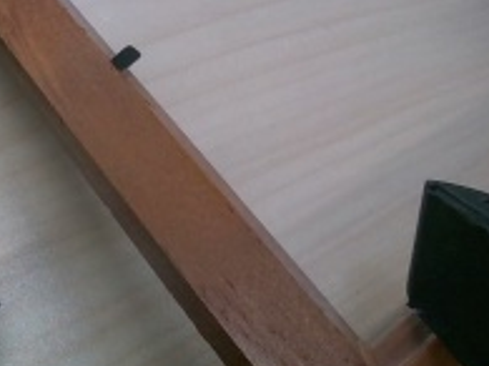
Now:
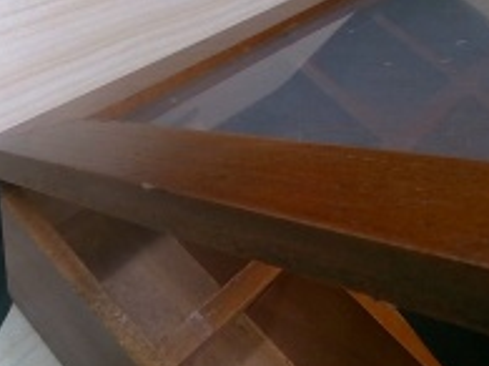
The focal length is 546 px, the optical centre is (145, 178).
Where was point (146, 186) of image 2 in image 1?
moved
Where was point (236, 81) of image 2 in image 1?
out of view
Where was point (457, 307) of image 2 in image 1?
on the gripper
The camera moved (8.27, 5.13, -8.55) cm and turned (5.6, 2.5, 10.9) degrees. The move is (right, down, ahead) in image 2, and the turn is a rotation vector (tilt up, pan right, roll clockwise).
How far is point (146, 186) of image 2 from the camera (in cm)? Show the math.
Same point in image 1: it moved, so can't triangulate
Estimated depth ≈ 9.5 cm
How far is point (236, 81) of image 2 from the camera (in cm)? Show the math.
Same point in image 1: out of view, so can't triangulate
Estimated depth ≈ 17.7 cm
